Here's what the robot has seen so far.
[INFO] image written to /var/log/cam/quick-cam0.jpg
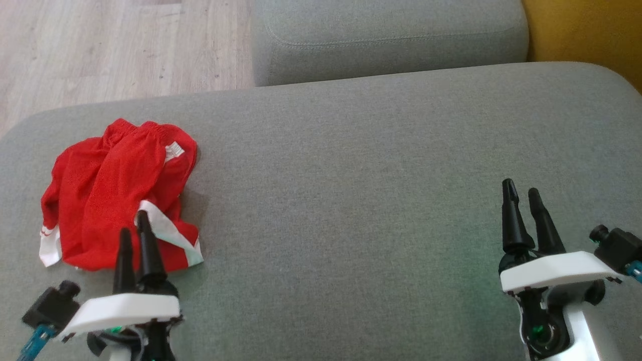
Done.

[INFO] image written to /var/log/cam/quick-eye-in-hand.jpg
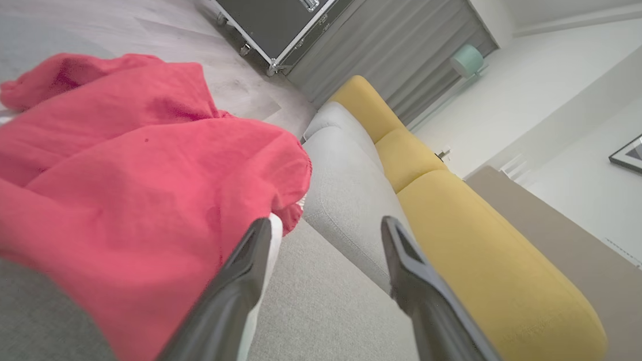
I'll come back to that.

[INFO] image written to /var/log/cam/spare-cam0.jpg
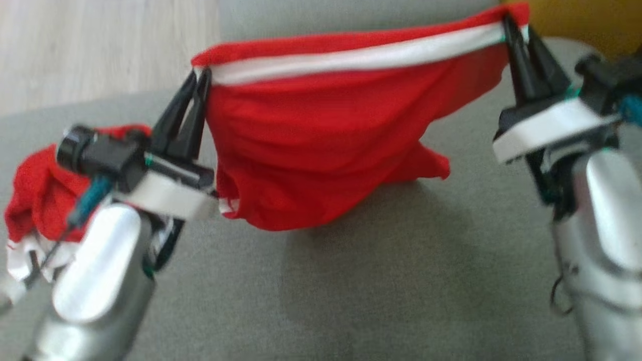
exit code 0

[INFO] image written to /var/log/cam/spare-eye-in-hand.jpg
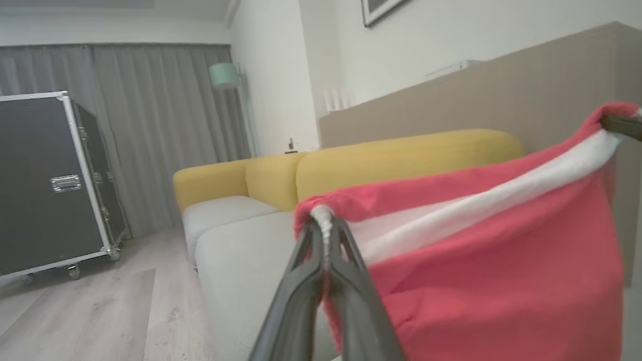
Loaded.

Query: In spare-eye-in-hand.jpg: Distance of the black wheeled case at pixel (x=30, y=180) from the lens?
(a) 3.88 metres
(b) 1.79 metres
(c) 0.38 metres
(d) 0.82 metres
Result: b
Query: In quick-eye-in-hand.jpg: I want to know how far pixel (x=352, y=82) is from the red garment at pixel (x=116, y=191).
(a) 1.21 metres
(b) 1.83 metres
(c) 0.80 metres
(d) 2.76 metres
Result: d
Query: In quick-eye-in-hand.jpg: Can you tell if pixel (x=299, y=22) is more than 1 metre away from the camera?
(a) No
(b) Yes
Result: b
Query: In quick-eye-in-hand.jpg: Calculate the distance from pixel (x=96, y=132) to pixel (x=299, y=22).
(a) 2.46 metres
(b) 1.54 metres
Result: a
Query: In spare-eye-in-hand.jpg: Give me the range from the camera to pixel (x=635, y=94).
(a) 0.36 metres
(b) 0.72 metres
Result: b
